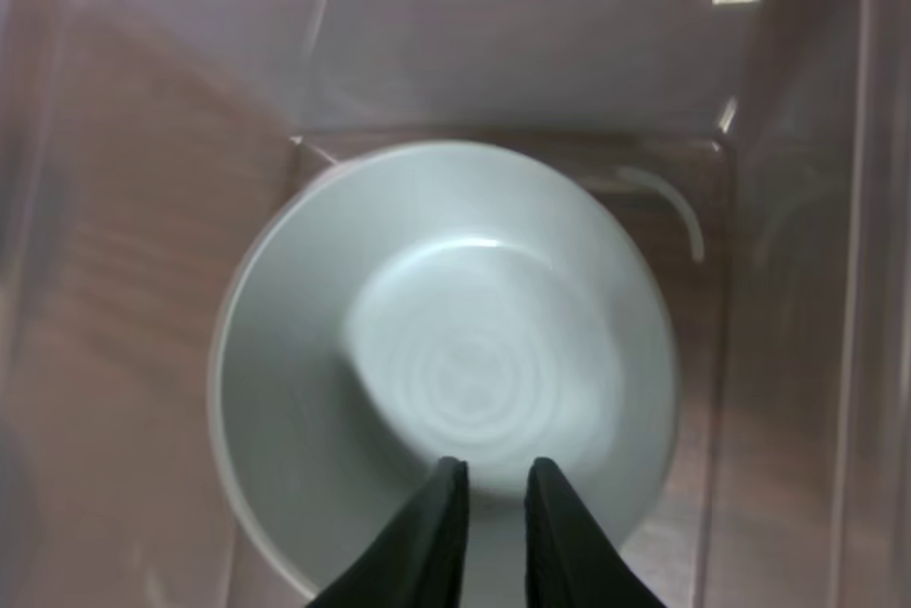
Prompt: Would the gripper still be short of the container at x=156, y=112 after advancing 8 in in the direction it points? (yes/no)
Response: No.

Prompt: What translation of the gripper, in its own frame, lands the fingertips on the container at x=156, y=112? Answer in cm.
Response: Left: 14.2 cm, up: 4.9 cm, forward: 16.7 cm.

